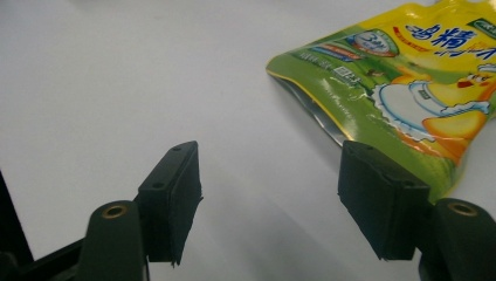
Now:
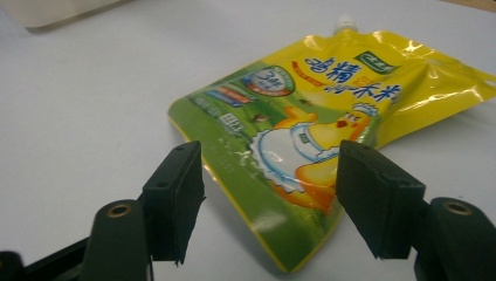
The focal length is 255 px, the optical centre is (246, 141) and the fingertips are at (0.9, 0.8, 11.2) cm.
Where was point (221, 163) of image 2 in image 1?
[342, 109]
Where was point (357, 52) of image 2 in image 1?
[468, 19]
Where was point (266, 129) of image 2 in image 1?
[383, 83]
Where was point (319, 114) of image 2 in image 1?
[433, 75]
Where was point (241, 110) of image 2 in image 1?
[354, 65]
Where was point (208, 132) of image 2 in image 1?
[324, 82]
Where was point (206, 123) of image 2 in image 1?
[319, 74]
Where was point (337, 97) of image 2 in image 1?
[454, 60]
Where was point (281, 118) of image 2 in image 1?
[396, 75]
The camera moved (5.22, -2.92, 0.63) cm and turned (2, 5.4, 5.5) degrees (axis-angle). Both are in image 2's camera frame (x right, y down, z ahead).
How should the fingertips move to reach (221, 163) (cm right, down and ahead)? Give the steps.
Match in image 1: (342, 109)
Lens distortion: small
Without the rotation = (342, 109) rotated by (-2, -5.4, -5.5) degrees = (312, 111)
Parallax in x = 312 - 221 = 91 px
Pixels from centre = 312 - 246 = 66 px
Depth = (focal length * move right - pixels from centre * move ahead) / parallax = (255 * 5.22 - 66 * 0.63) / 91 = (1331.1 - 41.58) / 91 = 1289.52 / 91 = 14.2 cm
Right of the camera = (x - centre x) * depth / focal length = (221 - 246) * 14.2 / 255 = -1.4 cm
Down from the camera = (y - centre y) * depth / focal length = (163 - 141) * 14.2 / 255 = 1.2 cm
Offset = (right, down, depth) - fingertips = (-1.4, 1.2, 14.2) - (0.9, 0.8, 11.2) = (-2.3, 0.4, 3.0) cm
If I closed now, would that point be between the fingertips? no
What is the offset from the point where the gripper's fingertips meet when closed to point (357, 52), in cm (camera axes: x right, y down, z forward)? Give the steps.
Match in image 1: (468, 19)
Lens distortion: small
Without the rotation = (468, 19) rotated by (-2, -5.4, -5.5) degrees = (415, 20)
Parallax in x = 415 - 357 = 58 px
Pixels from centre = 415 - 246 = 169 px
Depth = (focal length * move right - pixels from centre * move ahead) / parallax = (255 * 5.22 - 169 * 0.63) / 58 = (1331.1 - 106.47) / 58 = 1224.63 / 58 = 21.1 cm
Right of the camera = (x - centre x) * depth / focal length = (357 - 246) * 21.1 / 255 = 9.2 cm
Down from the camera = (y - centre y) * depth / focal length = (52 - 141) * 21.1 / 255 = -7.4 cm
Offset = (right, down, depth) - fingertips = (9.2, -7.4, 21.1) - (0.9, 0.8, 11.2) = (8.3, -8.2, 9.9) cm
If I closed now, would that point be between the fingertips? no
